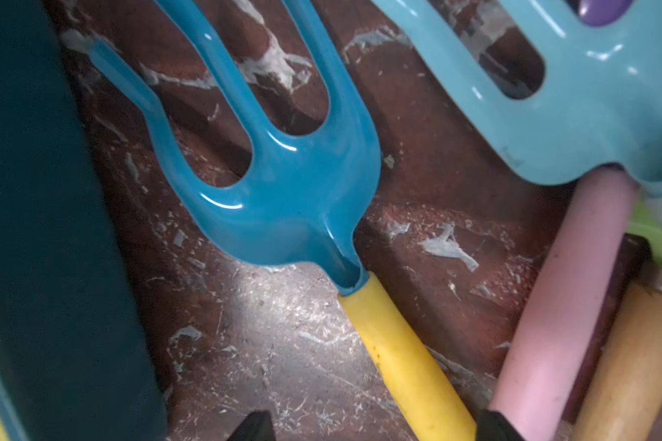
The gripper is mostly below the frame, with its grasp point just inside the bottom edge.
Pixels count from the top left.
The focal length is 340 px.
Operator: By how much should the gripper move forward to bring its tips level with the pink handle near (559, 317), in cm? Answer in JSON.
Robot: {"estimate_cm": 3.4}
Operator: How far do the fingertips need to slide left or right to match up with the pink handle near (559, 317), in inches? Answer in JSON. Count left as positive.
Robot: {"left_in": -2.6}
